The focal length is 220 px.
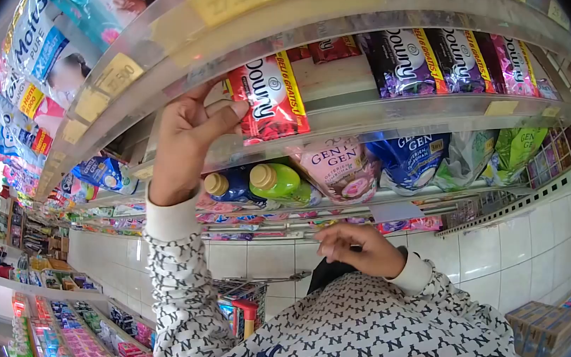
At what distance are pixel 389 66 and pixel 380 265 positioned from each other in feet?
0.828

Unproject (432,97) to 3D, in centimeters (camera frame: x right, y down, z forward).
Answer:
(14.8, -8.4, 17.2)

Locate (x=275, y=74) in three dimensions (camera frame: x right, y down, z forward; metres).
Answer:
(-0.009, -0.103, 0.197)

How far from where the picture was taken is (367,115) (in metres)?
0.217

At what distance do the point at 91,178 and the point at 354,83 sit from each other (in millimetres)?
616

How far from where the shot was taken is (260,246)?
1516mm

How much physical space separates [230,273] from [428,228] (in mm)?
1352

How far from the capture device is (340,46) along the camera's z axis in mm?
266

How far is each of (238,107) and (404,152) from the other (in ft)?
0.869

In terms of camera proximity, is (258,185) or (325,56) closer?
(325,56)

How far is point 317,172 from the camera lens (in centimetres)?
35.4

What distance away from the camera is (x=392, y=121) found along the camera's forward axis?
0.714 feet

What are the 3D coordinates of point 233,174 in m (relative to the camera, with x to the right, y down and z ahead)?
(-0.103, -0.008, 0.426)

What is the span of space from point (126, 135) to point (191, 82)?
674 millimetres

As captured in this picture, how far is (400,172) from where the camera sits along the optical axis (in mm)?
339

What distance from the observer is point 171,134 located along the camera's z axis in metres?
0.173

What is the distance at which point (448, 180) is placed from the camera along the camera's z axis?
0.355 meters

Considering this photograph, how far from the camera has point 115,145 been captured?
58.4 centimetres

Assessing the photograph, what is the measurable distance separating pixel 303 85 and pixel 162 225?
9.86 inches
